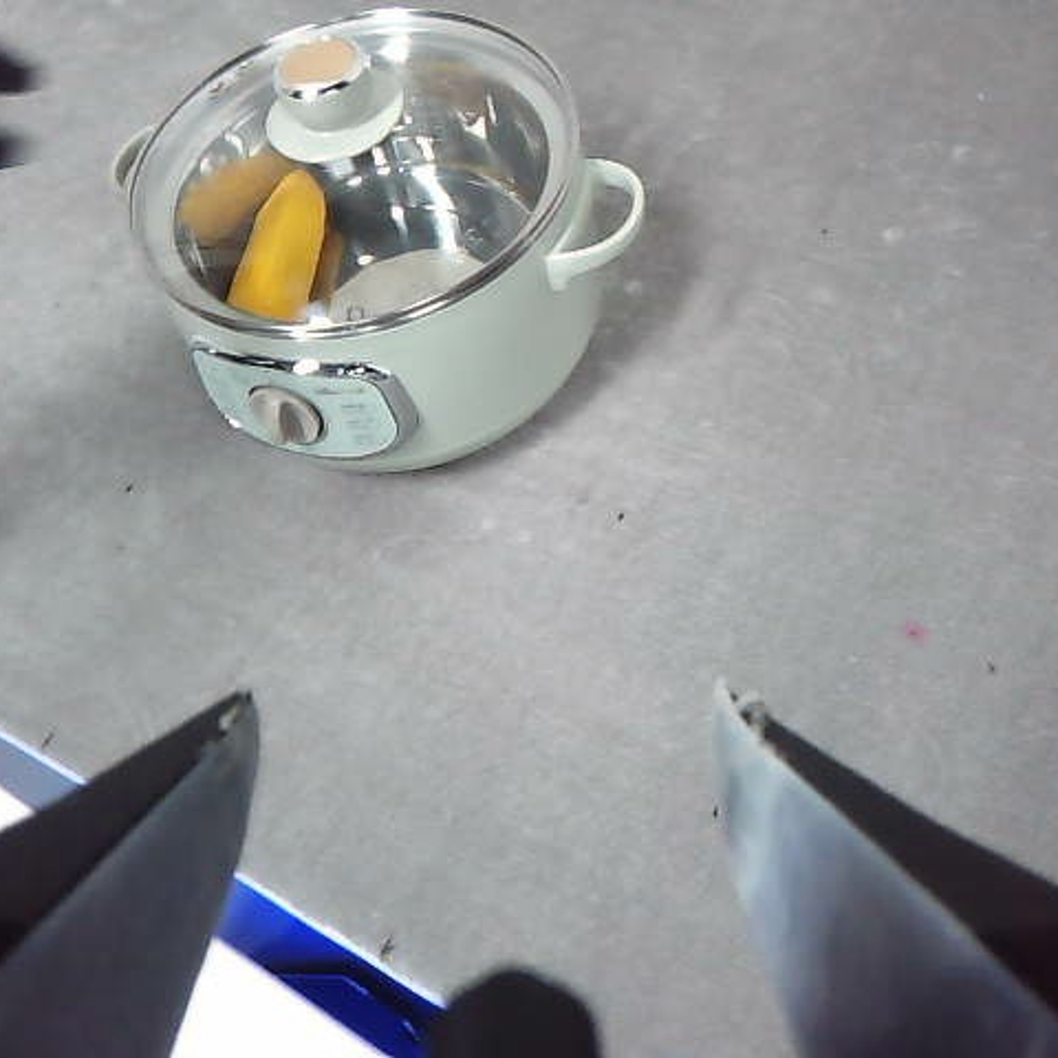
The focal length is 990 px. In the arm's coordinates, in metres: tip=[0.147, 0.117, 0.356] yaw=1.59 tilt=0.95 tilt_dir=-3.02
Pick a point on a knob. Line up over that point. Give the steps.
Knob: pixel (289, 417)
Spot straight below the gripper: (602, 1030)
Error right in the image ≈ -0.140 m
Error up in the image ≈ 0.266 m
Image right, in the arm's axes = (cos(yaw), sin(yaw)) = (cos(1.59), sin(1.59)) = (-0.019, 1.000)
Image up, in the arm's axes = (-sin(yaw), cos(yaw)) = (-1.000, -0.019)
Move = error right × image right + error up × image up = -0.140 × (-0.019, 1.000) + 0.266 × (-1.000, -0.019) = (-0.263, -0.145) m
Target = tip + move = (0.147, 0.117) + (-0.263, -0.145) = (-0.116, -0.028) m
Distance to move = √((-0.263)² + (-0.145)²) = 0.300 m
Lined up before moving (within 0.02 m)? 0.300 ≥ 0.02, so no
